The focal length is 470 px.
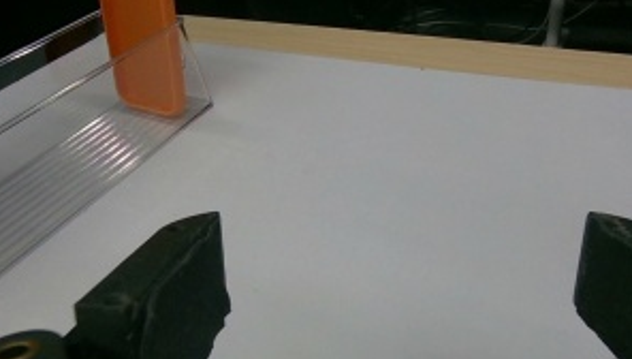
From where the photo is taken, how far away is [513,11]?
1745 millimetres

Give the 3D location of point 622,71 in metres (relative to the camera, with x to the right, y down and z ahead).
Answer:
(0.249, -0.088, 0.360)

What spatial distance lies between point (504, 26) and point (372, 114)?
5.172 feet

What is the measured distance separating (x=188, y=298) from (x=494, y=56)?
0.401 metres

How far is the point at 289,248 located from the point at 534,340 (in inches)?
5.29

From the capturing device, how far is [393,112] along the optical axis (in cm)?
34.2

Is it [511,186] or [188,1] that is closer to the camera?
[511,186]

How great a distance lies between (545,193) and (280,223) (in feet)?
0.503

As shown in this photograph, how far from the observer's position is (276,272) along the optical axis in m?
0.249

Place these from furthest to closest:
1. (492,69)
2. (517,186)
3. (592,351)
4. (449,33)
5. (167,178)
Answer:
(449,33) > (492,69) > (167,178) > (517,186) > (592,351)

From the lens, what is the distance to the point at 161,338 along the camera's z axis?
7.1cm

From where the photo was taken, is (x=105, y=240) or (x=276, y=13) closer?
(x=105, y=240)

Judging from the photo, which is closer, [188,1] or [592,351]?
[592,351]

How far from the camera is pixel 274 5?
5.072 ft

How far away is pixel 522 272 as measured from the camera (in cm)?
21.6

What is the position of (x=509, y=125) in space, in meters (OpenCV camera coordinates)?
(0.130, -0.037, 0.303)

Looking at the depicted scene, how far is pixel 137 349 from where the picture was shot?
2.59 inches

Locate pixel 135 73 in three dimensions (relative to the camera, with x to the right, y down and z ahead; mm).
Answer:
(-129, -76, 353)

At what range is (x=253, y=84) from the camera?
1.364 ft

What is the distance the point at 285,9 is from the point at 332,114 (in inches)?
51.65

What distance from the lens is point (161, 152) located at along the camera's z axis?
36.1 cm

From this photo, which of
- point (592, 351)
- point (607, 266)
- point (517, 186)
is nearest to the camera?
point (607, 266)

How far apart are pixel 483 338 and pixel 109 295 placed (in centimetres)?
17.2
